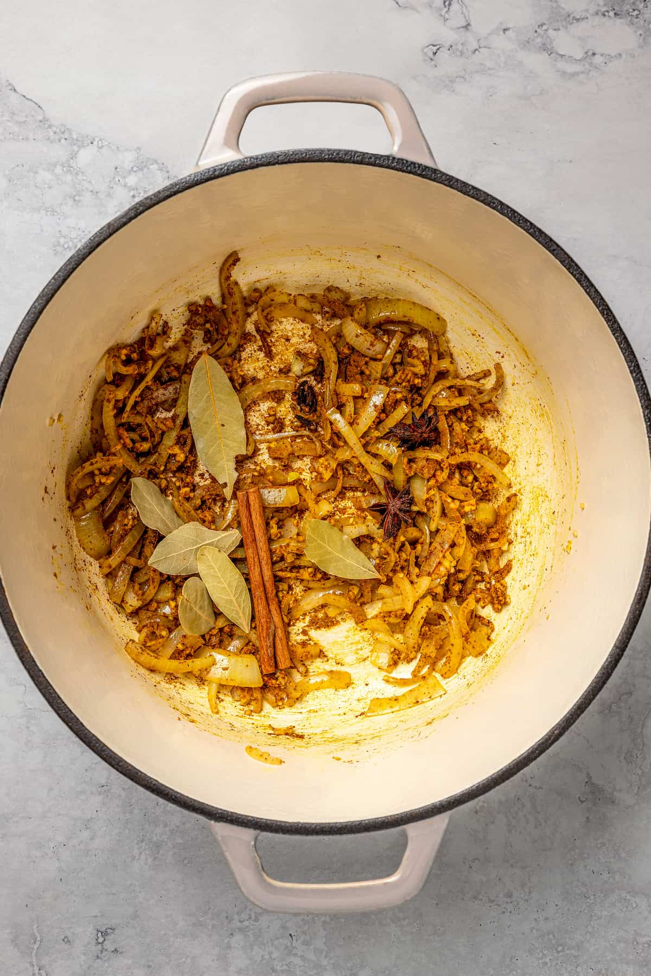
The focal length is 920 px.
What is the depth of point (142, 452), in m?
0.424
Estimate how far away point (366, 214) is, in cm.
39.9
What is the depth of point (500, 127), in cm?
42.8
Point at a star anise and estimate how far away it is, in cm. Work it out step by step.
Position in the image: (394, 509)
Edges: (389, 538), (396, 488)
Apparent span = √((396 − 389)² + (538 − 488)²) = 50 px
Real span ≈ 2.3 cm
Distance from the camera = focal length × real span ÷ apparent span = 920 × 2.3 ÷ 50 = 42.3 cm
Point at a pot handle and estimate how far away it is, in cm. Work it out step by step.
Position in the image: (314, 92)
Edges: (217, 112), (412, 108)
Apparent span = √((412 − 217)² + (112 − 108)²) = 195 px
Real span ≈ 7.4 cm
Distance from the camera = focal length × real span ÷ apparent span = 920 × 7.4 ÷ 195 = 34.9 cm
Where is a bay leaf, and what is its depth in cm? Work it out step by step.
Position in the image: (217, 421)
Edges: (205, 352), (228, 497)
Apparent span = √((228 − 205)² + (497 − 352)²) = 147 px
Real span ≈ 6.6 cm
Distance from the camera = focal length × real span ÷ apparent span = 920 × 6.6 ÷ 147 = 41.3 cm
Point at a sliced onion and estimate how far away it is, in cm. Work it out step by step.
Position in the image: (231, 306)
Edges: (230, 252), (233, 353)
Apparent span = √((233 − 230)² + (353 − 252)²) = 101 px
Real span ≈ 4.7 cm
Distance from the camera = focal length × real span ÷ apparent span = 920 × 4.7 ÷ 101 = 42.8 cm
